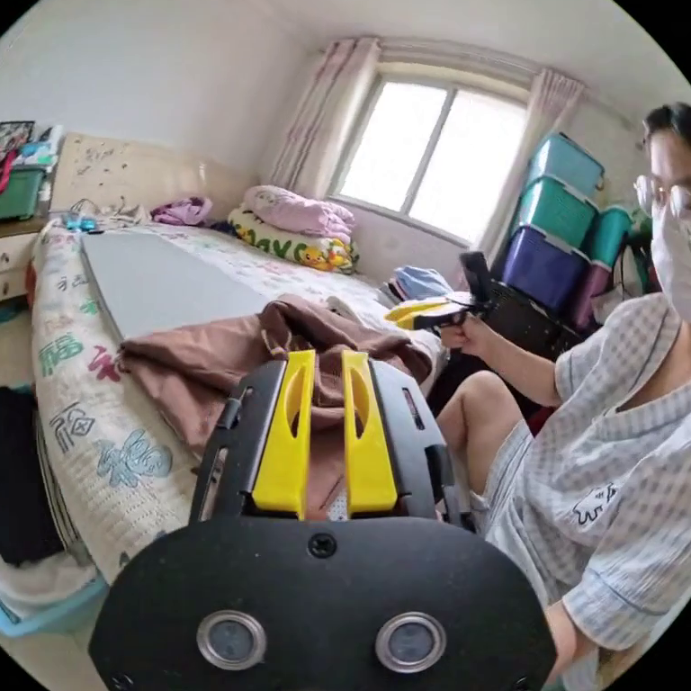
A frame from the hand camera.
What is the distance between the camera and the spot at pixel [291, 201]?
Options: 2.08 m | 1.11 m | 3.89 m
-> 2.08 m
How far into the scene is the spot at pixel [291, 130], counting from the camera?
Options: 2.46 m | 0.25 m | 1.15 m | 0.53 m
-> 2.46 m
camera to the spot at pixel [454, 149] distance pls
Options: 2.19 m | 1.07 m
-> 2.19 m
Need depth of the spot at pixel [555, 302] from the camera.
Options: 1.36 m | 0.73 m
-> 1.36 m
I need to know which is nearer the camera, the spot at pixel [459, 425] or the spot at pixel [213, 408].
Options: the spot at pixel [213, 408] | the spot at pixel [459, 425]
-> the spot at pixel [213, 408]
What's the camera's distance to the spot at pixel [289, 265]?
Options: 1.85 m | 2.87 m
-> 1.85 m
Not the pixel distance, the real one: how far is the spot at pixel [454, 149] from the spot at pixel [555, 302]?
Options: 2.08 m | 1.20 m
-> 2.08 m
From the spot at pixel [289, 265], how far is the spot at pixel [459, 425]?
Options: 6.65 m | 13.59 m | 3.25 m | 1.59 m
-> 1.59 m
